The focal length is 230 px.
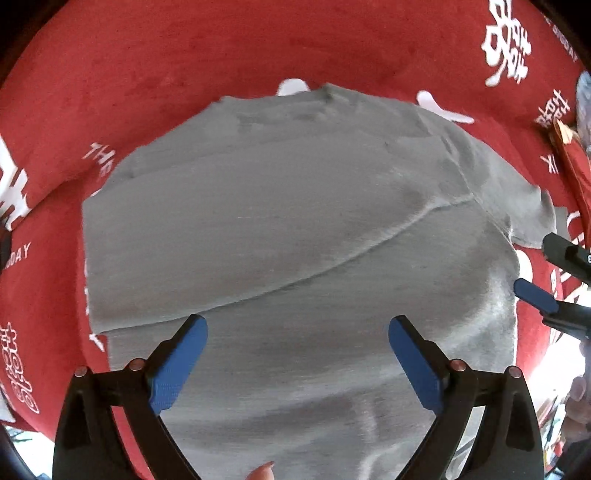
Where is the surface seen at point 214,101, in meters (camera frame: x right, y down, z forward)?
(-0.089, -0.160, 0.194)

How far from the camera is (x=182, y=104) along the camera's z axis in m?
0.181

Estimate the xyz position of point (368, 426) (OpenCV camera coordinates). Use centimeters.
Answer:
(4.9, 12.2, 11.7)

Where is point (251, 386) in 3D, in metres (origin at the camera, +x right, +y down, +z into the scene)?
(-0.030, 0.091, 0.131)

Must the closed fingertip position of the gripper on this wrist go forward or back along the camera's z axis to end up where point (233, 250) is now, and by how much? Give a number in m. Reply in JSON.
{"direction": "forward", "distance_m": 0.029}

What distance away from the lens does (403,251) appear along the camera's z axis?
6.43 inches

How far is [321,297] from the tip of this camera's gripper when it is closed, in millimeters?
28

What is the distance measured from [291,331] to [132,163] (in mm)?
230

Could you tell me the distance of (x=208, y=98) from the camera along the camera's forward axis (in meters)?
0.187

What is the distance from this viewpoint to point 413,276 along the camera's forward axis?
6.16 inches

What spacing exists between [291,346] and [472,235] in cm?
18.4

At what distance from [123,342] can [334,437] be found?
181 mm

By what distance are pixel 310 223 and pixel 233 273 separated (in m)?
0.067

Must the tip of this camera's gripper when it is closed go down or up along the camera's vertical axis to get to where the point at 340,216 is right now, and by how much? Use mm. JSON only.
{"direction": "up", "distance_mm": 60}

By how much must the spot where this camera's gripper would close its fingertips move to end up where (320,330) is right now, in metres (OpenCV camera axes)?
(0.016, 0.018, 0.013)

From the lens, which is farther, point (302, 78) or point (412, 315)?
point (302, 78)

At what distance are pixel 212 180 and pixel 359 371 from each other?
18.4 cm

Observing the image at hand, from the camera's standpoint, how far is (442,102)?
0.228m

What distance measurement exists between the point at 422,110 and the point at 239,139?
23.4 centimetres

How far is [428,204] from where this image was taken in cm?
17.2

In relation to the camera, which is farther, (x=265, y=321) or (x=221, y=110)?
(x=221, y=110)

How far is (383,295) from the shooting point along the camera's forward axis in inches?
5.99

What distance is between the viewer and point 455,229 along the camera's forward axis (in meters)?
0.168

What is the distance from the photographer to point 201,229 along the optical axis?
6.47 inches

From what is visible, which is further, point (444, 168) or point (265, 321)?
point (444, 168)
